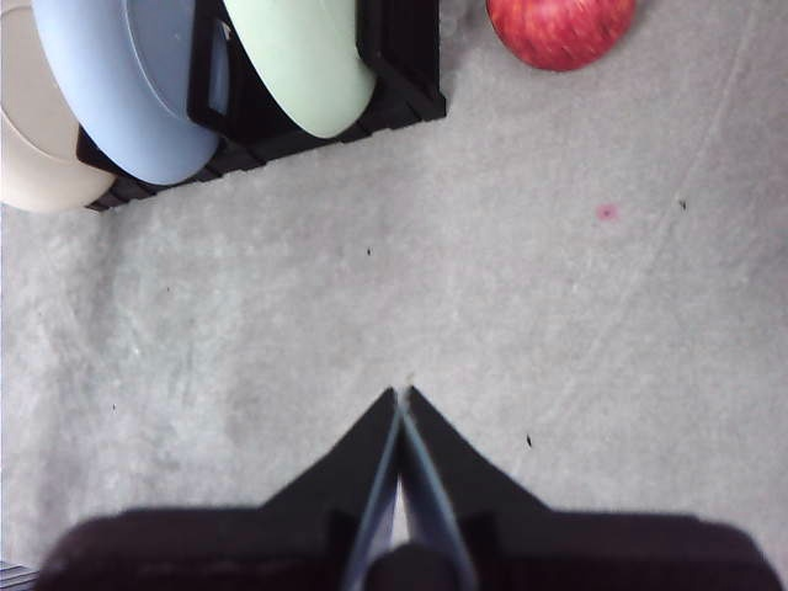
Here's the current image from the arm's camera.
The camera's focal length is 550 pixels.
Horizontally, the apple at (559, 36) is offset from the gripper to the right.
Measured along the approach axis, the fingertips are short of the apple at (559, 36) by 7.7 in.
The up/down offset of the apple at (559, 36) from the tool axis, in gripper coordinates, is 3.6 in up.
